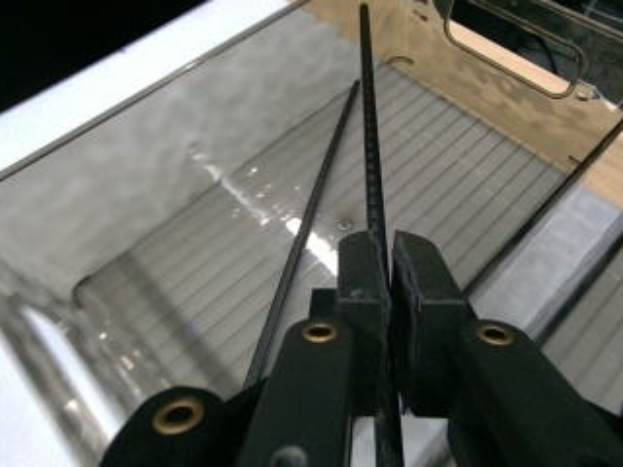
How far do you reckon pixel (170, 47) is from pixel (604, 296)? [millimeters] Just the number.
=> 323
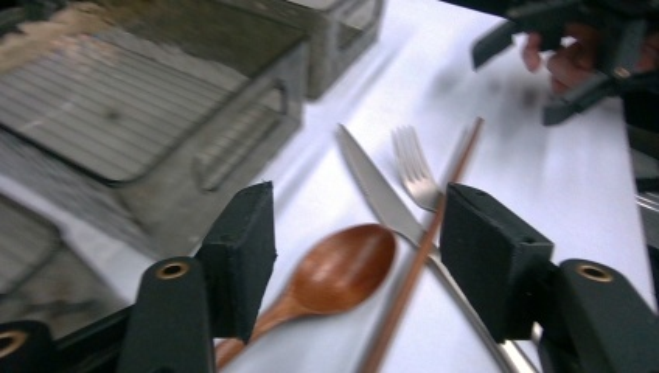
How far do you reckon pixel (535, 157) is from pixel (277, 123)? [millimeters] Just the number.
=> 213
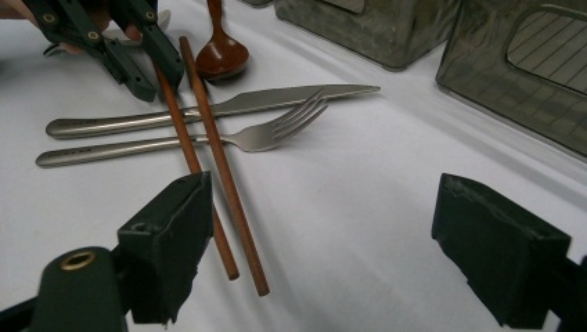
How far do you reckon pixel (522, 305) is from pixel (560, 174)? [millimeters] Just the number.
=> 123
